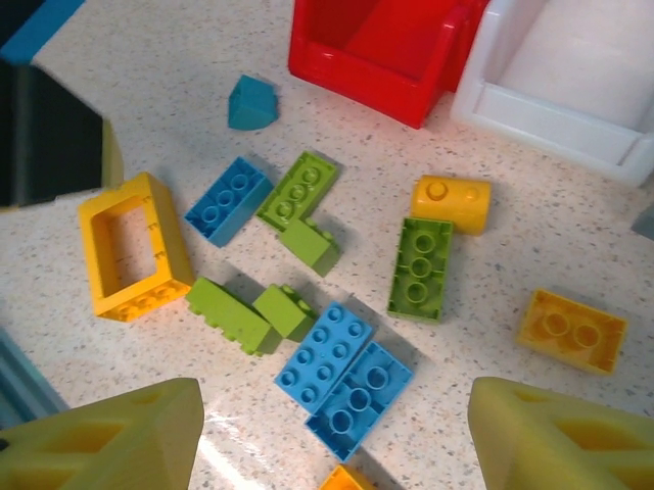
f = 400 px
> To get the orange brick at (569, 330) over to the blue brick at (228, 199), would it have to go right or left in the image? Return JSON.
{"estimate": "left"}
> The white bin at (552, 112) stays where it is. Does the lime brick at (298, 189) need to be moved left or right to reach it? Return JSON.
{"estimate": "right"}
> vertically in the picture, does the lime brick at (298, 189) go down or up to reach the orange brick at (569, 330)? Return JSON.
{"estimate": "down"}
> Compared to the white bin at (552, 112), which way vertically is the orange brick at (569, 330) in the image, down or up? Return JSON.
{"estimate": "down"}
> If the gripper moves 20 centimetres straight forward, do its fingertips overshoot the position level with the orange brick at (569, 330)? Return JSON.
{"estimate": true}
